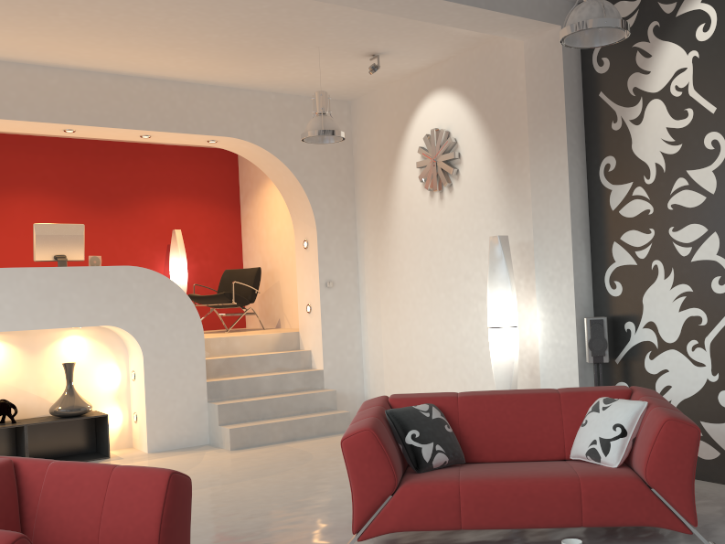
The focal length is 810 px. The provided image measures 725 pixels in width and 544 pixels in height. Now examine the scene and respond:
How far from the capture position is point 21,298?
704 cm

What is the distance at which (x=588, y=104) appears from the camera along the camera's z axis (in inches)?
240

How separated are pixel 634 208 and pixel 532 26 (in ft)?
5.11

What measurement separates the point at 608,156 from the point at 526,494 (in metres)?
2.97

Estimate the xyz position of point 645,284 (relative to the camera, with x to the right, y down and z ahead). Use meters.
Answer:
(2.01, 0.09, 5.68)

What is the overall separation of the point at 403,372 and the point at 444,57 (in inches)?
122

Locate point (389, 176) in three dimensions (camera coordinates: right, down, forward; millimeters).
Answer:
(275, -986, 8360)

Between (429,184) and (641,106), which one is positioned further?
(429,184)

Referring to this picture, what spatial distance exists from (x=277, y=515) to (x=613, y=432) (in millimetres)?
2158

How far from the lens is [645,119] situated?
18.6 feet

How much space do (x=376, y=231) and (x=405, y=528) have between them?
4869mm

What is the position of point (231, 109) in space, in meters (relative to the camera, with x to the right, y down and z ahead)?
(-1.30, -1.62, 8.19)

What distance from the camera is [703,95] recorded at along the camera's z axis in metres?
5.28

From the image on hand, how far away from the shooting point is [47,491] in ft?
11.0

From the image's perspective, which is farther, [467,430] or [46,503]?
[467,430]

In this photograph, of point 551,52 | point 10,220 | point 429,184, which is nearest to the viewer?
point 551,52

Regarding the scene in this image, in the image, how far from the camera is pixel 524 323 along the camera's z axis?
6.73 metres

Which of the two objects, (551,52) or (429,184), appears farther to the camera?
(429,184)

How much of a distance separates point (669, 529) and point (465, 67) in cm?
465

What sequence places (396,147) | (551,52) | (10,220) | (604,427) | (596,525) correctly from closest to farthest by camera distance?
1. (596,525)
2. (604,427)
3. (551,52)
4. (396,147)
5. (10,220)

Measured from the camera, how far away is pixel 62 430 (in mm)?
7560

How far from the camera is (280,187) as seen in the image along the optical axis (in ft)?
29.3

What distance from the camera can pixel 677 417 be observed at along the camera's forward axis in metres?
3.92
